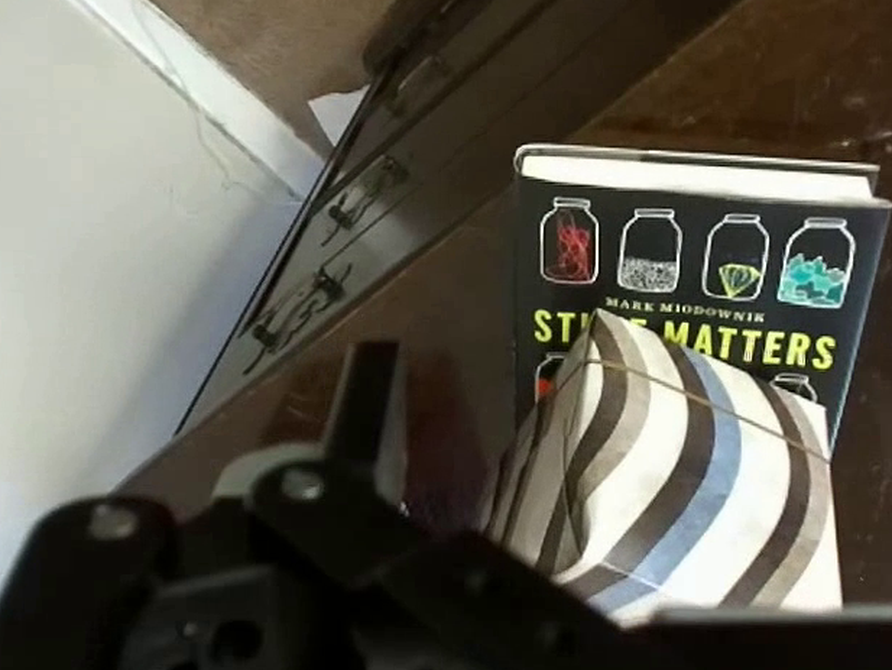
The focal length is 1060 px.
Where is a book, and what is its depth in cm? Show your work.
Position in the image: (701, 243)
Edges: (515, 280), (867, 304)
Size in pixels = √((867 − 515)² + (304 − 280)²) = 353 px
Physical size ≈ 14.5 cm
Depth = focal length × physical size / size in pixels = 1060 × 14.5 / 353 = 43.5 cm
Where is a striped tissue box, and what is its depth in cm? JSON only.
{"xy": [664, 494], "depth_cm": 37.8}
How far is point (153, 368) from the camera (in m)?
1.053
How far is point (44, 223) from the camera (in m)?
1.044
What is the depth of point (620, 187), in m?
0.421
